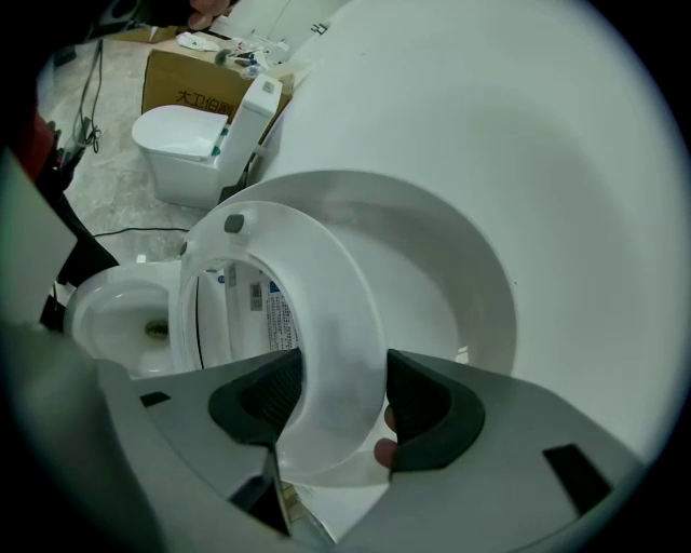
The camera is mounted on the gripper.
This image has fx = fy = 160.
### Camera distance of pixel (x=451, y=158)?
14.3 centimetres.

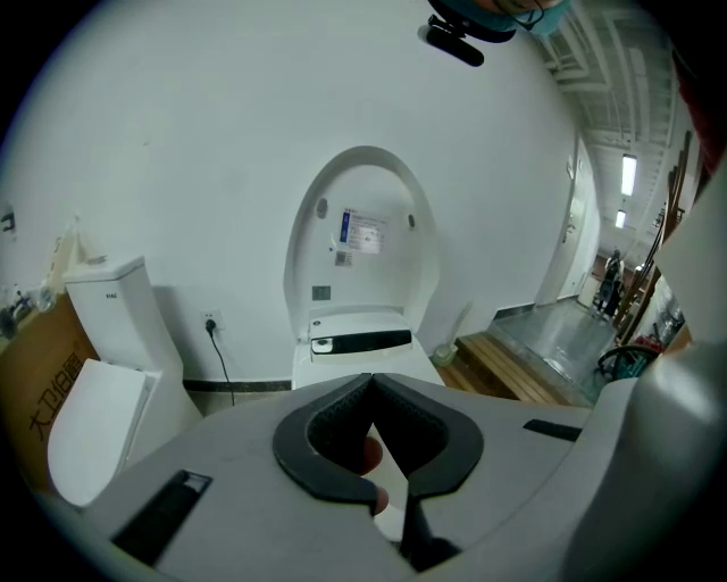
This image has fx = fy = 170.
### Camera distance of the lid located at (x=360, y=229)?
45.9 centimetres.

